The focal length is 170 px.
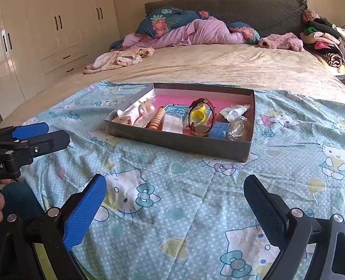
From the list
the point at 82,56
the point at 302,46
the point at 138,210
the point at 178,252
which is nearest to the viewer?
the point at 178,252

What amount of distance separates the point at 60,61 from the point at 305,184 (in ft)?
8.498

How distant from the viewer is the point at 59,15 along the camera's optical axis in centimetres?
145.5

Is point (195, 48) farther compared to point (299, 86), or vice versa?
point (195, 48)

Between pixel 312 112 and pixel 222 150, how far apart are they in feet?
0.993

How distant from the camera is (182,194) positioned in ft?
0.775

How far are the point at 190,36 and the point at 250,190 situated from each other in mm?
1608

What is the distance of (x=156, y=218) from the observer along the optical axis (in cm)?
20.7

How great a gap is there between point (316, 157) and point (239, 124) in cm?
16.5

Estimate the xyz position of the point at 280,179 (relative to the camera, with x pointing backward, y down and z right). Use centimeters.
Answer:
(-21.5, 6.2, 16.1)

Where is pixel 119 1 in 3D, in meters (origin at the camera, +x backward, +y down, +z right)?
(-2.124, -2.367, -0.939)

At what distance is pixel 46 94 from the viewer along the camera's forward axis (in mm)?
861

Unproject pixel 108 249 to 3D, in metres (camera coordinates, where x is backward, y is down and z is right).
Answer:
(-0.178, 0.144, -0.083)

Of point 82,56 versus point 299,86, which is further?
point 82,56

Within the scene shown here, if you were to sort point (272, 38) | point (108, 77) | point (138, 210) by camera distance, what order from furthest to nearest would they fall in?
point (272, 38)
point (108, 77)
point (138, 210)

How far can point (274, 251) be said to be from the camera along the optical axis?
5.59 inches

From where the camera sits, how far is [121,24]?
7.976ft

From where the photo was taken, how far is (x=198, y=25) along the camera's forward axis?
127.7 cm

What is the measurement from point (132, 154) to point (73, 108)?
15.42 inches

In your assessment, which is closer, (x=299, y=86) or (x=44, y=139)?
(x=44, y=139)

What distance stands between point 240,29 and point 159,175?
155.0 cm

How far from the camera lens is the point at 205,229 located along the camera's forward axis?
0.617ft

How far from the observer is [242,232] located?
177 millimetres
